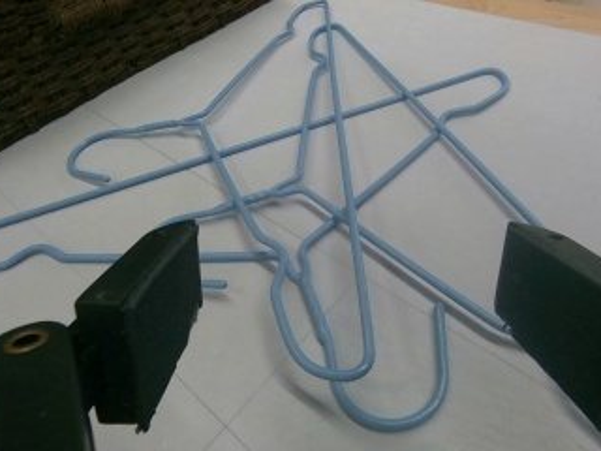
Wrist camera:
| measured depth of the basket at (27,64) | 31 cm |
| extra depth of point (184,38) over point (273,91) | 6 cm |
| point (96,271) range from camera | 23 cm |
| proximity winner point (419,162) vs point (442,34) | Point (419,162) |
